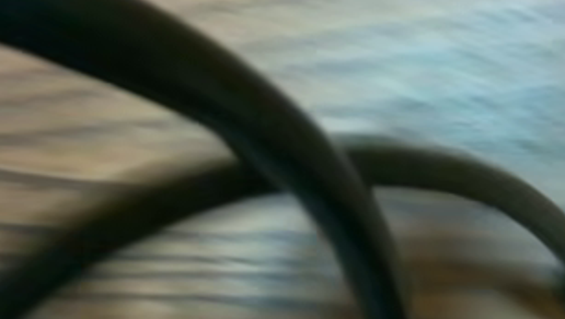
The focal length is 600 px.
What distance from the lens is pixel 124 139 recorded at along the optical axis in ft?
0.424

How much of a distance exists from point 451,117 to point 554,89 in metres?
0.020

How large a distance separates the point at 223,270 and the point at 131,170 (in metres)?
0.029

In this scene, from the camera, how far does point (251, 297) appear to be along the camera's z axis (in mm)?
120

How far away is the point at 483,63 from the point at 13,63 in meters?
0.100

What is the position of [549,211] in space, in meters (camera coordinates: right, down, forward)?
(0.050, 0.010, 0.109)

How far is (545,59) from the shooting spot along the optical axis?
0.369 feet

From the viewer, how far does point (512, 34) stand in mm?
114

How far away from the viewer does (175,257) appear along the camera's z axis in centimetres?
12.4

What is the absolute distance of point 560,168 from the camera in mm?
110

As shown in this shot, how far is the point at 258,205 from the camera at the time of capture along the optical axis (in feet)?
0.399

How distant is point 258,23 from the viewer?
0.412 ft

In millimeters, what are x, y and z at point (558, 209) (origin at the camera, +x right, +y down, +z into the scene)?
(52, 9, 109)

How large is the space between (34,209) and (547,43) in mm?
111

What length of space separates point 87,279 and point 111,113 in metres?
0.036

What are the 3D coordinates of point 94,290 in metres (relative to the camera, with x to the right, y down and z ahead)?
(-0.040, 0.028, 0.128)

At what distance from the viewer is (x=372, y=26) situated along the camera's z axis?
120 millimetres

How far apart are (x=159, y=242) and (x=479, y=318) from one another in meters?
0.066
